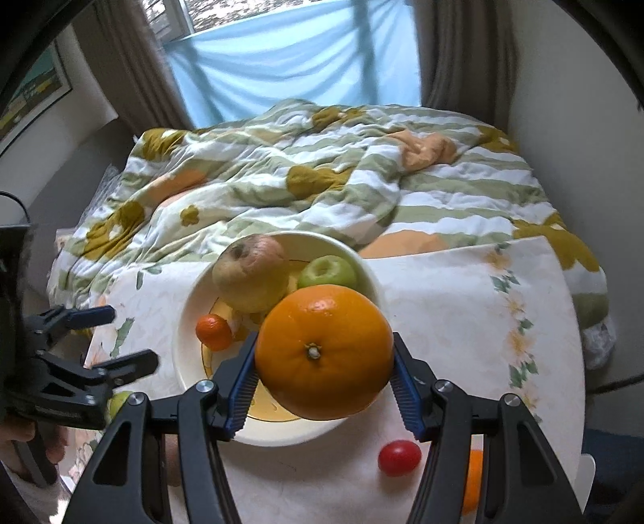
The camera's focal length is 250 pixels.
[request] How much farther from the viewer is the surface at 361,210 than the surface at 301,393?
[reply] 39.0 cm
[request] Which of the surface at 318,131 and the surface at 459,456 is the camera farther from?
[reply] The surface at 318,131
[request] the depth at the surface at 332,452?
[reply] 16.3 cm
